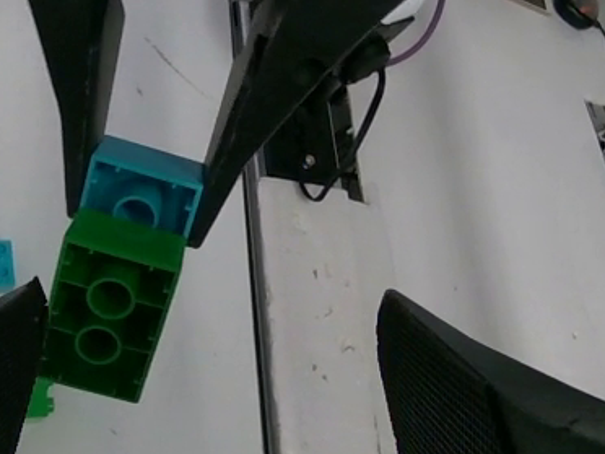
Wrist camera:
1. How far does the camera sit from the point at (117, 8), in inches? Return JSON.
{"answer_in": 6.3}
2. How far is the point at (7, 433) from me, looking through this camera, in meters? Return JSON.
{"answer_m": 0.121}
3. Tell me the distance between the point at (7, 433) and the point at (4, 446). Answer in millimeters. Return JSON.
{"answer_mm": 3}
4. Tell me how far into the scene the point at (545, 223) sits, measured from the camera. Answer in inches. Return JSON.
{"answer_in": 28.8}
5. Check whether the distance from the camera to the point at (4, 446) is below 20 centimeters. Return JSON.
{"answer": true}
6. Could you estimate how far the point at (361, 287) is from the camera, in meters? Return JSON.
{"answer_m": 0.571}
